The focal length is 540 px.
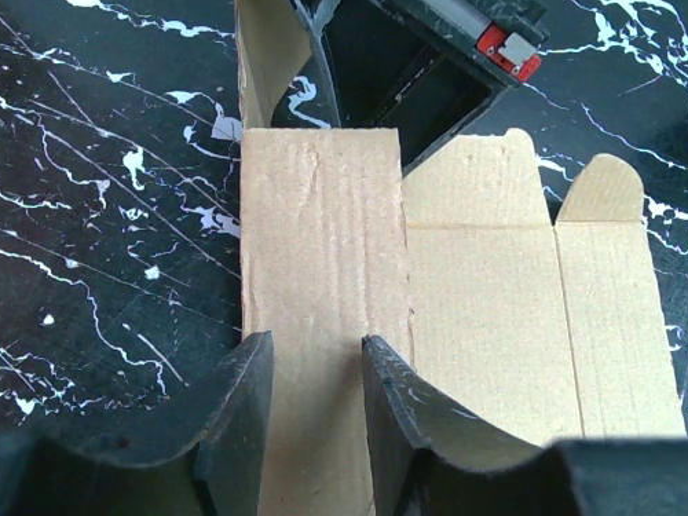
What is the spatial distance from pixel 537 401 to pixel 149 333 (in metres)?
0.179

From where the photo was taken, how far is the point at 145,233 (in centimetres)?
24.5

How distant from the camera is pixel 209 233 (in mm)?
249

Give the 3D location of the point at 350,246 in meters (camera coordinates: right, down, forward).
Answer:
(0.002, -0.003, 0.160)

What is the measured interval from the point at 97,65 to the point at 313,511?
235 mm

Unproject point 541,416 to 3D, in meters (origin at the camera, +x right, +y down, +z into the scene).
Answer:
(0.090, 0.073, 0.246)

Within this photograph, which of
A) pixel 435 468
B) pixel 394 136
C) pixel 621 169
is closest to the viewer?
pixel 435 468

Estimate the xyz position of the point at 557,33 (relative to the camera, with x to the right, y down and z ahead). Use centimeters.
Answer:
(12.1, -12.7, 31.1)

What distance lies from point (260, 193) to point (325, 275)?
0.032 metres

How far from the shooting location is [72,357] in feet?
0.740

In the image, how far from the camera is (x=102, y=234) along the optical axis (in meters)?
0.242

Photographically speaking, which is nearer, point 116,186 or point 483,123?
point 116,186

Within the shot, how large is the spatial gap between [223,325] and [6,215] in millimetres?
112

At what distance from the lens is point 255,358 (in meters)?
0.125

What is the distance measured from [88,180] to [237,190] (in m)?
0.069

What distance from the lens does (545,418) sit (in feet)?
0.807

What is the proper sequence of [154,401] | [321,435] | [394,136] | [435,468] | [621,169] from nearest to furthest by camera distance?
[435,468], [321,435], [394,136], [154,401], [621,169]

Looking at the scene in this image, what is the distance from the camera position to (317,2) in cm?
16.4

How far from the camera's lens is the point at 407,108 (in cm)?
19.0

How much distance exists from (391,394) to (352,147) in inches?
3.53

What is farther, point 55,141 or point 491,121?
point 491,121

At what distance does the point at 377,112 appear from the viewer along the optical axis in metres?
0.194

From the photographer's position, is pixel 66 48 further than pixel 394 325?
Yes
